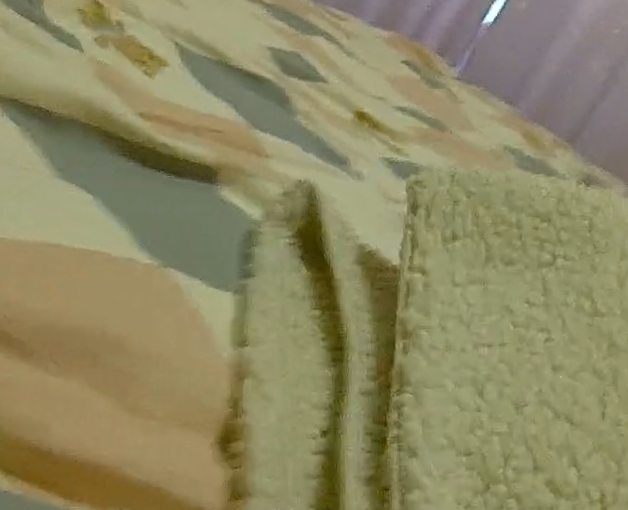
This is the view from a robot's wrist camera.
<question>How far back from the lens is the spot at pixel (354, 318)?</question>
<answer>about 31.0 centimeters</answer>
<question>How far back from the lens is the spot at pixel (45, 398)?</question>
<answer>about 21.8 centimeters</answer>
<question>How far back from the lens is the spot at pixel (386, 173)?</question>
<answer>about 68.4 centimeters</answer>
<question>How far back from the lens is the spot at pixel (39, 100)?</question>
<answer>about 34.6 centimeters</answer>
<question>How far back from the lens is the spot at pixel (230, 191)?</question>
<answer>about 42.1 centimeters</answer>
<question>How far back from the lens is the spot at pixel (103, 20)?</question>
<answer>about 50.5 centimeters</answer>
